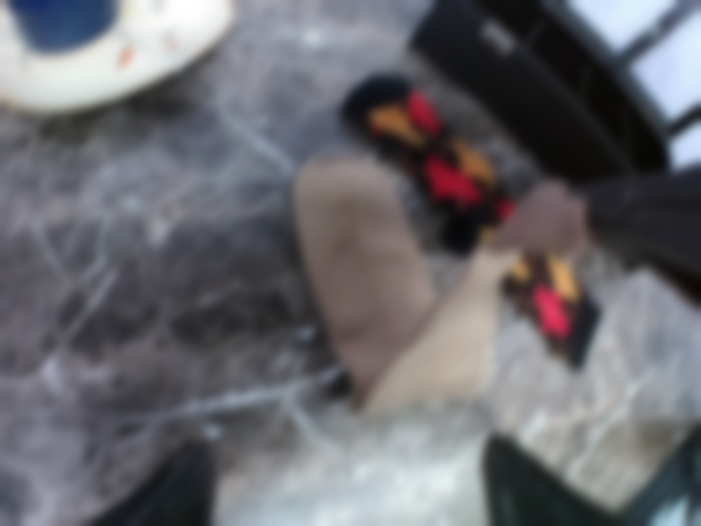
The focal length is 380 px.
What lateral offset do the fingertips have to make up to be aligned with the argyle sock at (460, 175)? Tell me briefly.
My estimate is 8.6 centimeters right.
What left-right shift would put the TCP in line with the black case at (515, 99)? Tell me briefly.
For the black case at (515, 99): 15.6 centimeters right.
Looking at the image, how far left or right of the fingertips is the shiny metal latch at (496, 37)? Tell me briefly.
12.8 centimeters right to line up with the shiny metal latch at (496, 37).
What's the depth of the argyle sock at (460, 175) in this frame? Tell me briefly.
Somewhere near 26.8 centimeters.
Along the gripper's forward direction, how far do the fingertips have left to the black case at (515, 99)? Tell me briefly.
Roughly 27.2 centimeters ahead of the tips.
